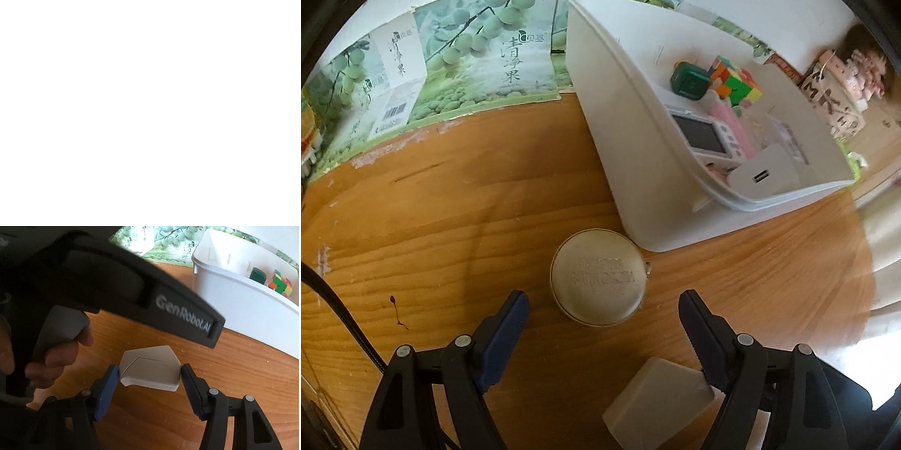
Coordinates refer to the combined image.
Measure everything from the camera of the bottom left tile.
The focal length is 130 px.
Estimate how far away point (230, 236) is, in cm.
19.9
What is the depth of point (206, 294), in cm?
13.0
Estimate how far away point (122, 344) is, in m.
0.164
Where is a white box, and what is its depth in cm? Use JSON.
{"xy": [150, 369], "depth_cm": 11.2}
